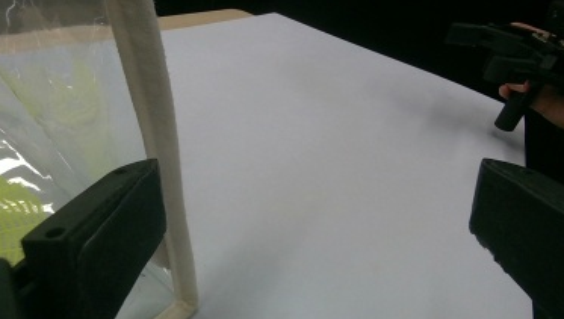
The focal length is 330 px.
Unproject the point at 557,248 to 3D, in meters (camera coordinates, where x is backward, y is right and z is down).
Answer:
(-0.068, 0.058, 0.019)

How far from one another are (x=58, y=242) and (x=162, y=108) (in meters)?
0.055

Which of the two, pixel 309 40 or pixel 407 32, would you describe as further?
pixel 407 32

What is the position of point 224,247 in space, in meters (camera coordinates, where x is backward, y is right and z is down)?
(-0.203, -0.035, 0.054)

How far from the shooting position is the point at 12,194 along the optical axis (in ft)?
0.638

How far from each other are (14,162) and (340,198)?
0.232 metres

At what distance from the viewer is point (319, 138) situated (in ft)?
1.076

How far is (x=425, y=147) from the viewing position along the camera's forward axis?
1.185 feet

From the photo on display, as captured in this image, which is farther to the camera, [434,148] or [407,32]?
[407,32]

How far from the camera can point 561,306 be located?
0.222 ft

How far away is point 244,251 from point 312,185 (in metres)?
0.089

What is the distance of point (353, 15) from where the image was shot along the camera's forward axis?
98.8cm

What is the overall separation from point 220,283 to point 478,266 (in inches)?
7.31

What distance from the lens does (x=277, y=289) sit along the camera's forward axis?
0.189m

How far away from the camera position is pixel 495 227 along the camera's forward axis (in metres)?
0.084

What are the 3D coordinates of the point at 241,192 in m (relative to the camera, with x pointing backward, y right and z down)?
(-0.244, -0.030, 0.025)

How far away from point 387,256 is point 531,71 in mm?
232

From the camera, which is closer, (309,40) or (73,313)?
(73,313)

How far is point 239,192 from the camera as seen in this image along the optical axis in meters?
0.243

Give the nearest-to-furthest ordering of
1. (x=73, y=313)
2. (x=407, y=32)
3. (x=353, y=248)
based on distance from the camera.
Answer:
(x=73, y=313) → (x=353, y=248) → (x=407, y=32)

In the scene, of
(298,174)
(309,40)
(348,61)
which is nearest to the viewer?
(298,174)

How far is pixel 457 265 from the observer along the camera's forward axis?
23.4 cm

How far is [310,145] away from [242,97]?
0.100 meters
